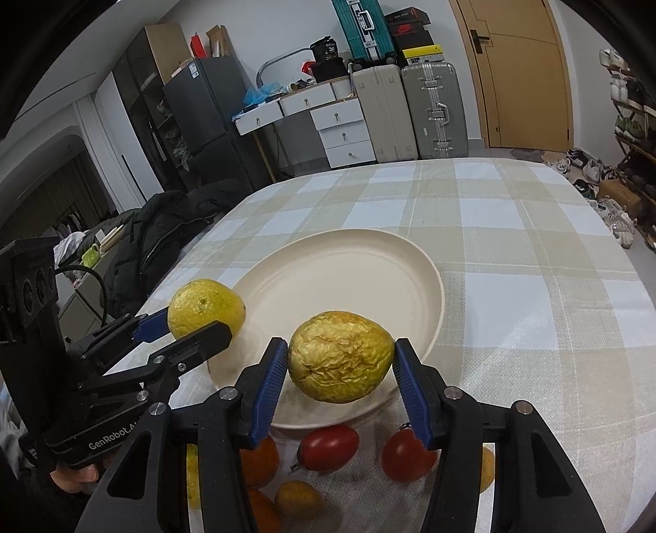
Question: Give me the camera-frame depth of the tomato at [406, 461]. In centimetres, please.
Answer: Approx. 10 centimetres.

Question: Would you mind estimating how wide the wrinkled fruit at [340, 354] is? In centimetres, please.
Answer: Approx. 5 centimetres.

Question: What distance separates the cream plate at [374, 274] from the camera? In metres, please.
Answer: Approx. 0.24 metres.

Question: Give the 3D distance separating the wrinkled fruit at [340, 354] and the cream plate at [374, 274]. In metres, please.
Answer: Approx. 0.14 metres.

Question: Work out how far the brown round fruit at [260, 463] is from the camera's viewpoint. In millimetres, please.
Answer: Approx. 112 millimetres.

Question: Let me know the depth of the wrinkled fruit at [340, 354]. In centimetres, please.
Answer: Approx. 10 centimetres.

